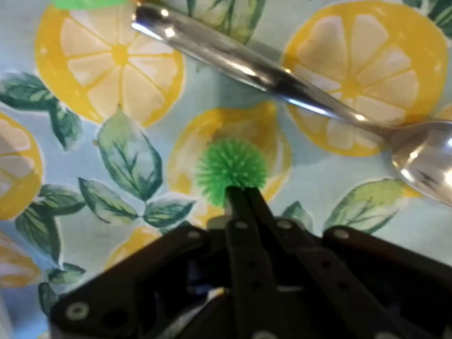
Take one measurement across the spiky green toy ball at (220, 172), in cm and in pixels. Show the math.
Actual size ~ 4.2 cm
Edges: (197, 183), (262, 154)
Size in pixels = sqrt((262 - 197)**2 + (183 - 154)**2) = 71 px
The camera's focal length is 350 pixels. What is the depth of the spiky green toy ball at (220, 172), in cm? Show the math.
Depth = focal length * actual size / size in pixels = 350 * 4.2 / 71 = 20.7 cm
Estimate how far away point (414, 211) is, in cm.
19.9
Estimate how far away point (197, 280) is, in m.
0.123
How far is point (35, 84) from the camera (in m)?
0.193
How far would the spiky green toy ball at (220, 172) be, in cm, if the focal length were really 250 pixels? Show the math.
Depth = focal length * actual size / size in pixels = 250 * 4.2 / 71 = 14.8 cm
